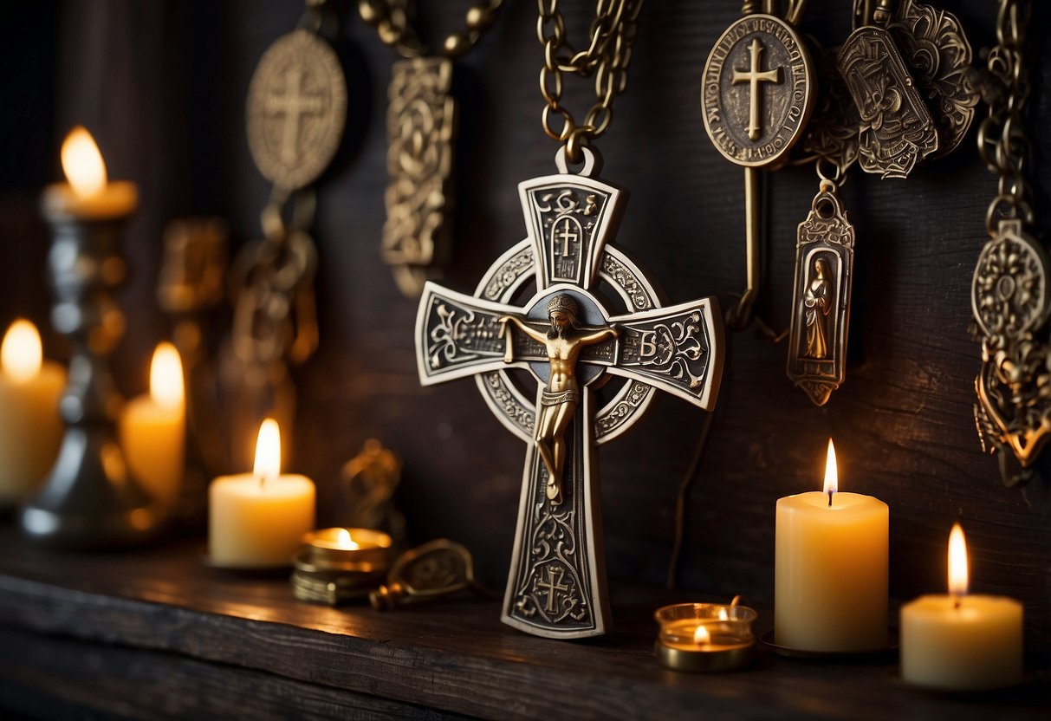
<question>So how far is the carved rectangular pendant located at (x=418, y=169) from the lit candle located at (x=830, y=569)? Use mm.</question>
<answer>Around 275 millimetres.</answer>
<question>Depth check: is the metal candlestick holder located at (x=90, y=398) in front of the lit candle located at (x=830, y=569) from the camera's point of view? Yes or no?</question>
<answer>No.</answer>
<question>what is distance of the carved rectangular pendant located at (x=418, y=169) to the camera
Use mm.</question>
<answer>Around 872 millimetres.</answer>
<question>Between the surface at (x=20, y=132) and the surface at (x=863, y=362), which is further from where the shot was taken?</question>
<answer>The surface at (x=20, y=132).</answer>
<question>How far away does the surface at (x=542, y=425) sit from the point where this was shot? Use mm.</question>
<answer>Around 773 millimetres.</answer>
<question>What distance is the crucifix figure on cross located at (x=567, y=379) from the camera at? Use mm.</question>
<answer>Around 772 millimetres.</answer>
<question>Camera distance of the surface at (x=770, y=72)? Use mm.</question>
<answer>Around 761 millimetres.</answer>
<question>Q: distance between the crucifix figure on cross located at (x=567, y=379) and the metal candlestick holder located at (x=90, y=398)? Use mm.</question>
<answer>Around 288 millimetres.</answer>
